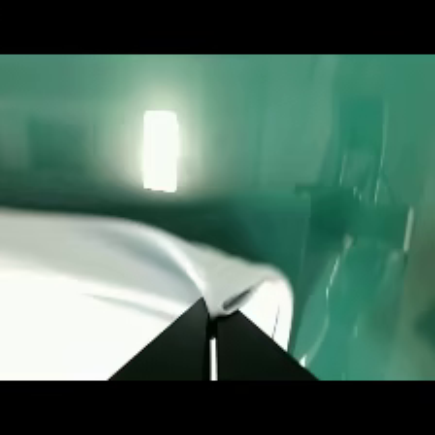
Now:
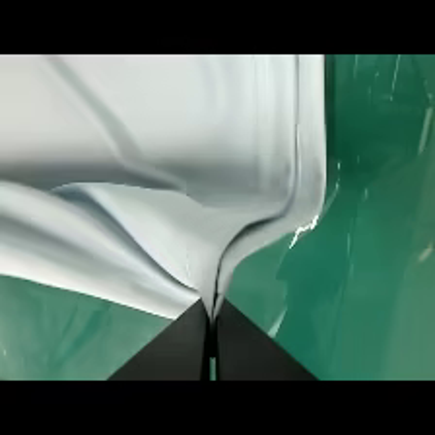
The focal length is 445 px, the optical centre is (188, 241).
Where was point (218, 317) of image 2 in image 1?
on the gripper
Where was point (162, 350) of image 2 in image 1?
on the gripper
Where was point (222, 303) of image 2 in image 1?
on the gripper
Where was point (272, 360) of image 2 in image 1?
on the gripper
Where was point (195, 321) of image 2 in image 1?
on the gripper
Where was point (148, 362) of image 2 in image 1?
on the gripper
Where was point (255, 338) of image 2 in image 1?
on the gripper
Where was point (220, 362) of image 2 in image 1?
on the gripper
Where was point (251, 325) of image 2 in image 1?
on the gripper
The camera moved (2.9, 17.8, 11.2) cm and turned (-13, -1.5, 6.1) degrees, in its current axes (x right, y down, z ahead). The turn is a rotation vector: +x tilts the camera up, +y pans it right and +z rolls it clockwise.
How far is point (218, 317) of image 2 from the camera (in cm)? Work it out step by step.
Match in image 1: it moves with the camera, so can't triangulate
Estimated depth ≈ 14.3 cm
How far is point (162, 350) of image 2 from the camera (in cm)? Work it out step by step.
Match in image 1: it moves with the camera, so can't triangulate
Estimated depth ≈ 11.7 cm
